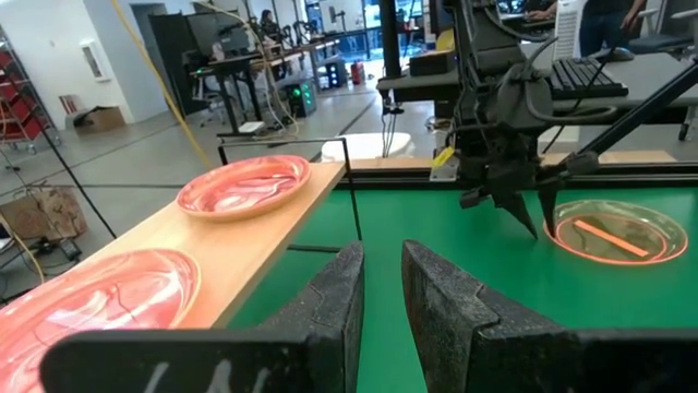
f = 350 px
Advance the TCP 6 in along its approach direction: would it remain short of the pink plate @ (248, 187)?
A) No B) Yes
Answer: B) Yes
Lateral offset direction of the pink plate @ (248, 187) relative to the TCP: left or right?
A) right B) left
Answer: B) left
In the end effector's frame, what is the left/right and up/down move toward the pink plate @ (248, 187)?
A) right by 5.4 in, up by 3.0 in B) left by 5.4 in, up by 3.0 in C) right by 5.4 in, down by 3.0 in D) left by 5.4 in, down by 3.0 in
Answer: D) left by 5.4 in, down by 3.0 in
